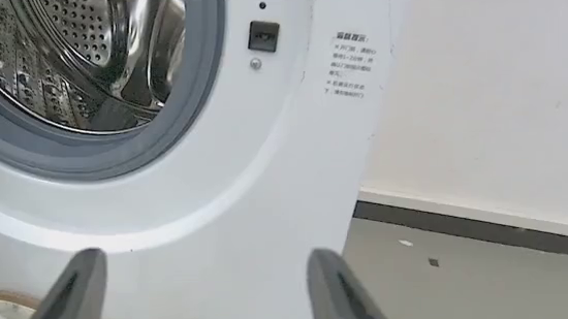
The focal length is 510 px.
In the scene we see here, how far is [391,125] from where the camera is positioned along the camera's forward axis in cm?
97.5

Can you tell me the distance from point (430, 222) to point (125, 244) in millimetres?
710

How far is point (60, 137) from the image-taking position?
51.7 cm

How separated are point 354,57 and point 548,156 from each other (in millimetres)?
707

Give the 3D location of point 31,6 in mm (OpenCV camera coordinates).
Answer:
(-359, -221, 710)

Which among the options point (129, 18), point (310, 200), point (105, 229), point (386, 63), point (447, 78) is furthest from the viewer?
point (447, 78)

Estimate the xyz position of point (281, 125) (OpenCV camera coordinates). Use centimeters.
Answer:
(-0.4, -2.8, 44.4)

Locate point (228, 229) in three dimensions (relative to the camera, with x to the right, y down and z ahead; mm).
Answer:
(-53, 67, 486)

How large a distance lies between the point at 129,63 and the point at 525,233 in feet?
2.651

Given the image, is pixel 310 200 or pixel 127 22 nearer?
pixel 310 200

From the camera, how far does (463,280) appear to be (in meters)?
0.966

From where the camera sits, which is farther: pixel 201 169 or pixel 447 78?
pixel 447 78

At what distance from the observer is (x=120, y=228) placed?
522mm

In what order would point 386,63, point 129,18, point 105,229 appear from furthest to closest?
point 129,18 > point 105,229 > point 386,63

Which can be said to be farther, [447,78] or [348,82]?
[447,78]

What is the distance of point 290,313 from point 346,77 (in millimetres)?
256

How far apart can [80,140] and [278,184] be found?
0.213 metres

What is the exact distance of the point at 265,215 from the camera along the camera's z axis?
0.473 meters

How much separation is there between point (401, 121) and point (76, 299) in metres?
0.924

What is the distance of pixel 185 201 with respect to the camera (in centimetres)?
49.8

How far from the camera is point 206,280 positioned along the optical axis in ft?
1.708

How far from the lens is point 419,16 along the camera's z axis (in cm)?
88.5

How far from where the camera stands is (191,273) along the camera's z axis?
519mm
